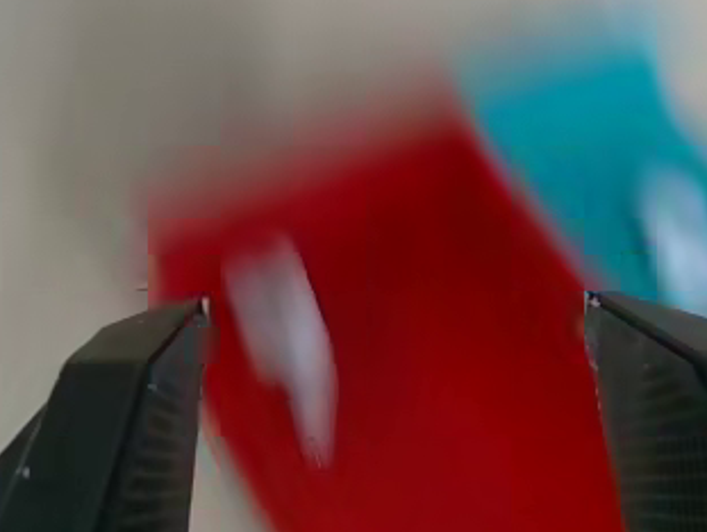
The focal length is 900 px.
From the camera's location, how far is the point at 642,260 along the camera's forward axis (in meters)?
0.204

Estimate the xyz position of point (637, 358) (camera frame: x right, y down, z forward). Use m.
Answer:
(0.027, 0.009, 0.087)

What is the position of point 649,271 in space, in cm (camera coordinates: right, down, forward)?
(6.6, 0.1, 20.1)

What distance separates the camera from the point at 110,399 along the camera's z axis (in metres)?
0.072

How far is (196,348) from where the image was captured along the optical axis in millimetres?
92

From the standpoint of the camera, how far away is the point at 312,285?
191 millimetres

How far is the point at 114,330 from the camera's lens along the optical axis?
3.41 inches

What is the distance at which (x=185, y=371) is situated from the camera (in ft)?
0.283

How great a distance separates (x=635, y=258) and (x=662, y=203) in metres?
0.020

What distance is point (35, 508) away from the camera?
6.4cm

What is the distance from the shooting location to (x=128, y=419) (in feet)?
0.231

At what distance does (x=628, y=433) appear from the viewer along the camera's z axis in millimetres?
91

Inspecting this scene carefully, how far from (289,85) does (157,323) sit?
150 millimetres

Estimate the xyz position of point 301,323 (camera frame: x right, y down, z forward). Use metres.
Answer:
(-0.011, 0.012, 0.185)
